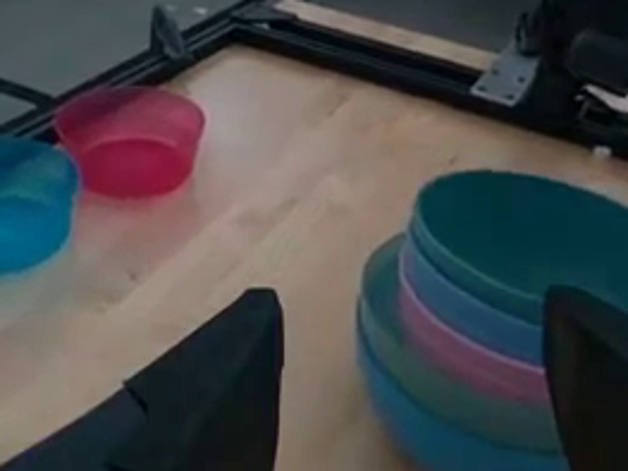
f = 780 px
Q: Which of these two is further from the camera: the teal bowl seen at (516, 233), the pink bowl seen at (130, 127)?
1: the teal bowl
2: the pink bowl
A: 2
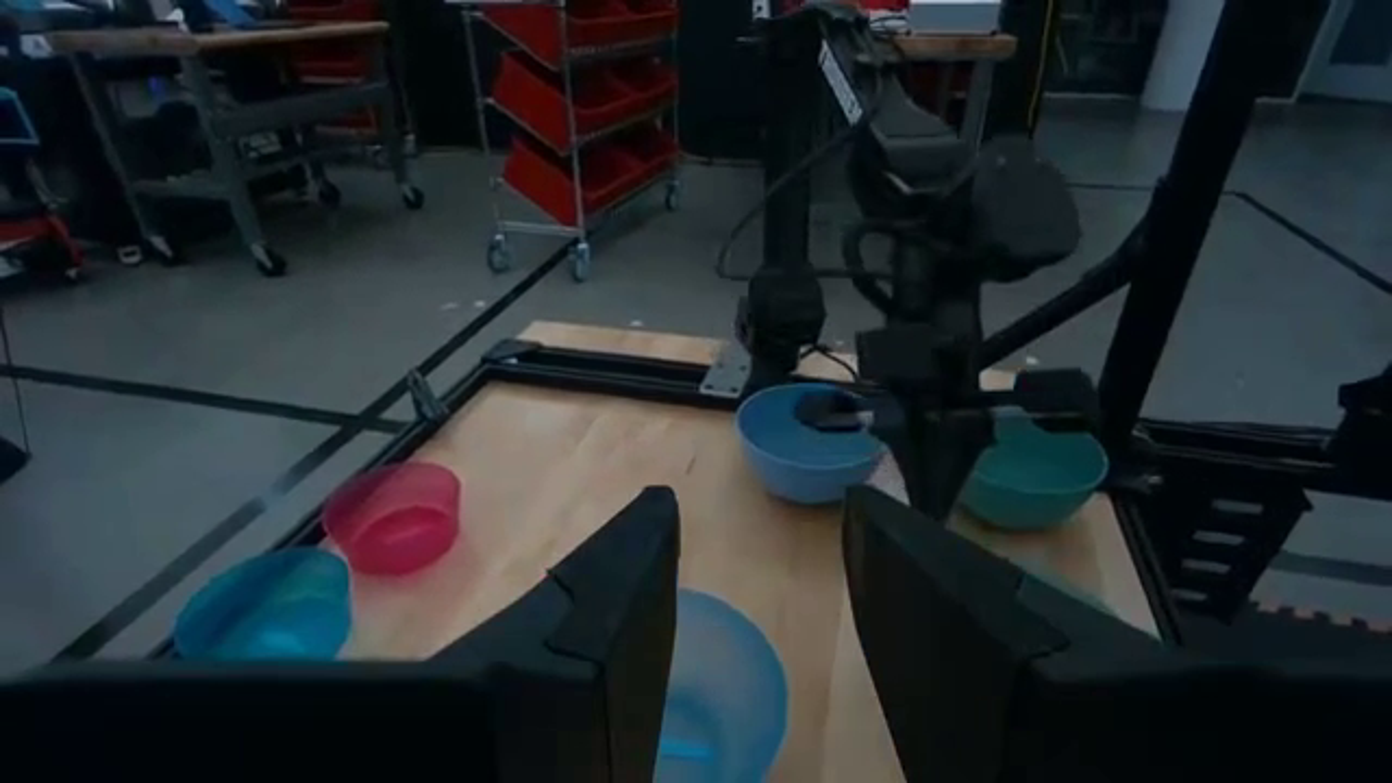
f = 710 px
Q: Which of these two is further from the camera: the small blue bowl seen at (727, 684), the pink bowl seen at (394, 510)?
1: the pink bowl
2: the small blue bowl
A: 1
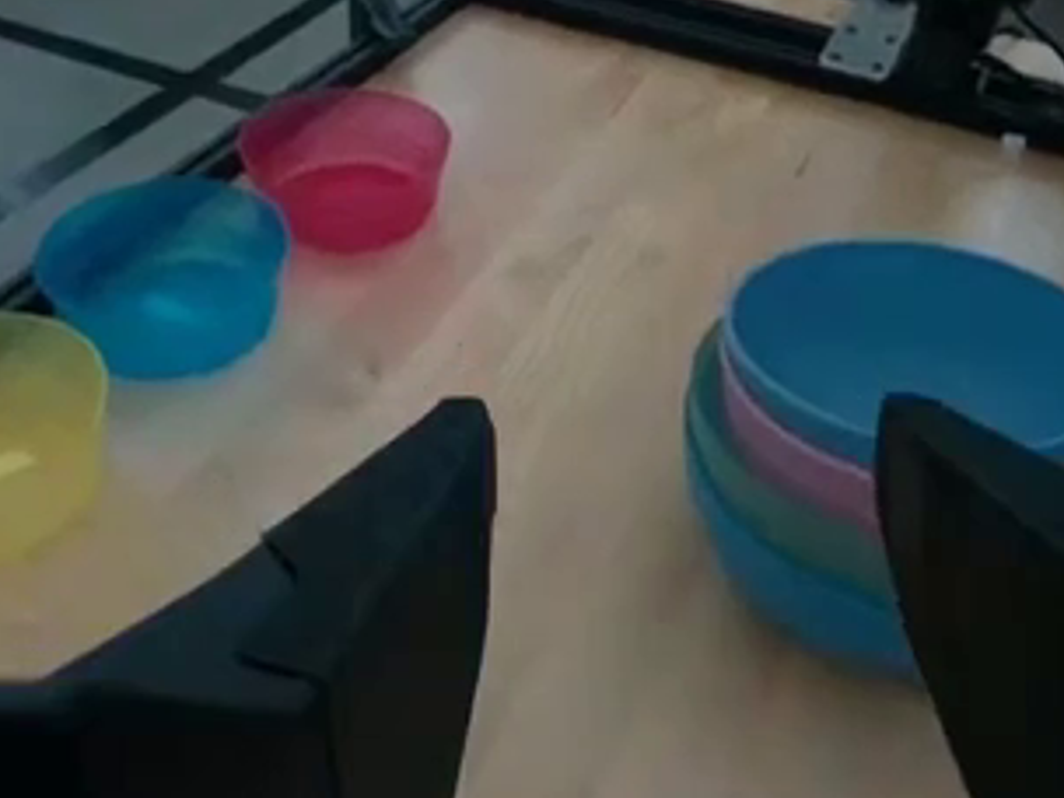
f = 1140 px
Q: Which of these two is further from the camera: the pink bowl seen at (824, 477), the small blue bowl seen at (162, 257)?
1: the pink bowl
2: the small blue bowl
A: 2
